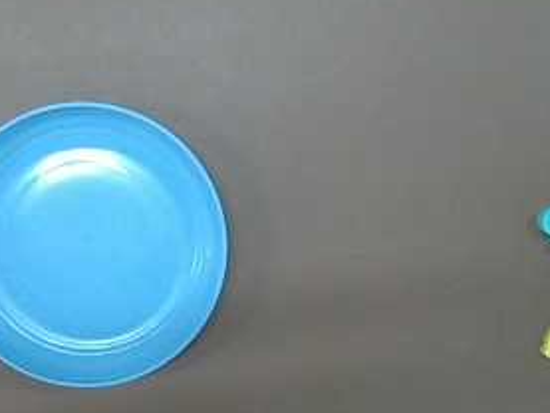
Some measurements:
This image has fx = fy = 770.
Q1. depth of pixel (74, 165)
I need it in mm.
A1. 531 millimeters or so.

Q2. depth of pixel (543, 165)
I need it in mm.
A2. 581 millimeters or so.

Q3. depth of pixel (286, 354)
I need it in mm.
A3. 565 millimeters or so.

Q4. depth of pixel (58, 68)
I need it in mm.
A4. 531 millimeters or so.

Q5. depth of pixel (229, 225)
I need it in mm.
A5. 554 millimeters or so.

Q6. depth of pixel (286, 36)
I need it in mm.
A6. 552 millimeters or so.

